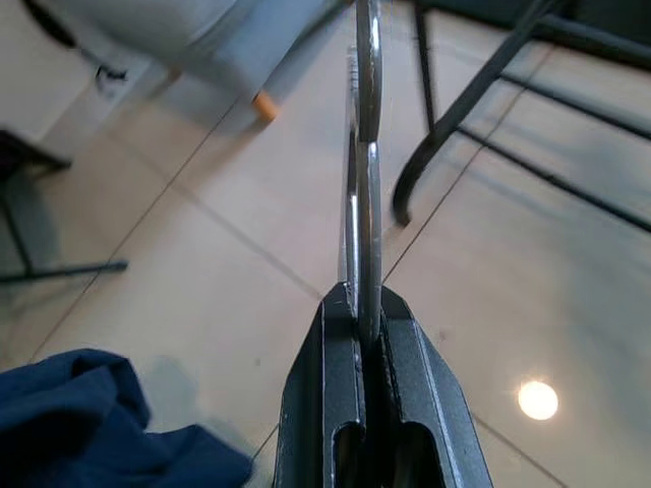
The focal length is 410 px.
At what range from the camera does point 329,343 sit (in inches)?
2.94

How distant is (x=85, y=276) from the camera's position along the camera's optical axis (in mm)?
993

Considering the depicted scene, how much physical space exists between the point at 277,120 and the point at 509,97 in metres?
0.509

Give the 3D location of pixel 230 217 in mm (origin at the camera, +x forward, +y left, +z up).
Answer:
(918, 212, 48)

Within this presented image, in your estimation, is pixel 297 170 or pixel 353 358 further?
pixel 297 170

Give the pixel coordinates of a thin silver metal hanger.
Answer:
(365, 153)

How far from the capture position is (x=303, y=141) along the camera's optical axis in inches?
36.77

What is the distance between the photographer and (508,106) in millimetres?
813

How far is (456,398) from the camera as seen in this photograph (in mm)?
68

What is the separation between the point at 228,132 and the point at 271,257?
1.183ft

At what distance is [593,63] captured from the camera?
2.627ft

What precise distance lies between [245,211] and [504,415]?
625mm

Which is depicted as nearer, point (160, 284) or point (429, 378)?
point (429, 378)

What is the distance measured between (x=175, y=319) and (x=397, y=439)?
88.6 centimetres

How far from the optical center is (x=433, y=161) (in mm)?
810

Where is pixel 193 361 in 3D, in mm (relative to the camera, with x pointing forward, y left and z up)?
(829, 266, -249)

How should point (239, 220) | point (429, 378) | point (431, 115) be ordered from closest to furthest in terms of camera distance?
1. point (429, 378)
2. point (431, 115)
3. point (239, 220)

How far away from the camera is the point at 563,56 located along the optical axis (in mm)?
822
